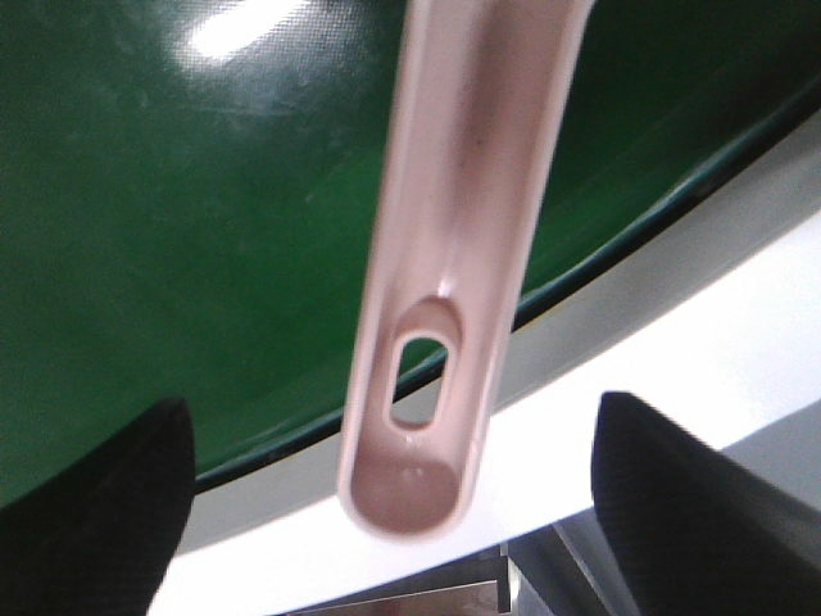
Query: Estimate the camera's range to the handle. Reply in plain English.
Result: Estimated at 11.6 centimetres.
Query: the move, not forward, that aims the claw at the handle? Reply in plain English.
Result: 1.7 centimetres to the right and 6.6 centimetres up.
